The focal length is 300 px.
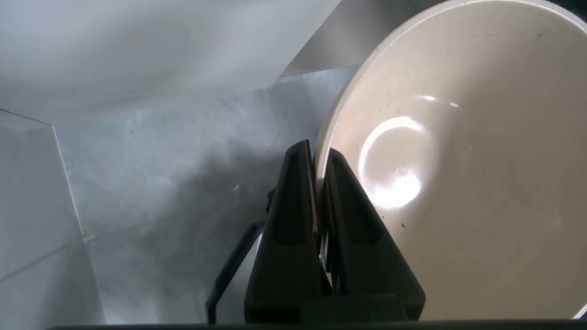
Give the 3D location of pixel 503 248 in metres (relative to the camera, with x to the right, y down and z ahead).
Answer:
(0.110, 0.044, 0.157)

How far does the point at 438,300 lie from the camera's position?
0.147 m

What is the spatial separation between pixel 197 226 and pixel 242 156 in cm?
18.5

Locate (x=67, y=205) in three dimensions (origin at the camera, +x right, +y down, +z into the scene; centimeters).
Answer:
(-42.1, 7.6, 55.4)

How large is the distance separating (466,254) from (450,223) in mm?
18

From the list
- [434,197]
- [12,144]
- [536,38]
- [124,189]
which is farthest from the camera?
[124,189]

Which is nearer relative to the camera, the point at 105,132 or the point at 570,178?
the point at 570,178

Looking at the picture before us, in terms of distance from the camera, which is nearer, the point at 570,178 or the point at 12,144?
the point at 570,178

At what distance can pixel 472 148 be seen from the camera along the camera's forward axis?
0.168 meters

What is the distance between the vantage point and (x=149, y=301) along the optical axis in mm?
643

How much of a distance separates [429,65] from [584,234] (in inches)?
4.24

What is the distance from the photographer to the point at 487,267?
155 millimetres

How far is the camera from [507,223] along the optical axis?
159 millimetres

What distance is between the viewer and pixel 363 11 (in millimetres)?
655

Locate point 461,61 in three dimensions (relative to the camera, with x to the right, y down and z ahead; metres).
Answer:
(0.080, -0.049, 0.143)

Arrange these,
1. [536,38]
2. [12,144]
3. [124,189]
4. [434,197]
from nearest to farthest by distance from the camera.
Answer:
[536,38]
[434,197]
[12,144]
[124,189]

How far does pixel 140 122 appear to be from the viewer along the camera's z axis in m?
0.613

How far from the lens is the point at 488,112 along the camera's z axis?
0.160 m

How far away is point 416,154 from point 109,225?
2.054 feet

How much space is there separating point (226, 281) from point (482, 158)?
0.417m

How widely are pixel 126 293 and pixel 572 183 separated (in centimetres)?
73.0

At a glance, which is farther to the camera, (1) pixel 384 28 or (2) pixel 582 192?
(1) pixel 384 28

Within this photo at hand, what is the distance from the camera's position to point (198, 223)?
2.176 ft
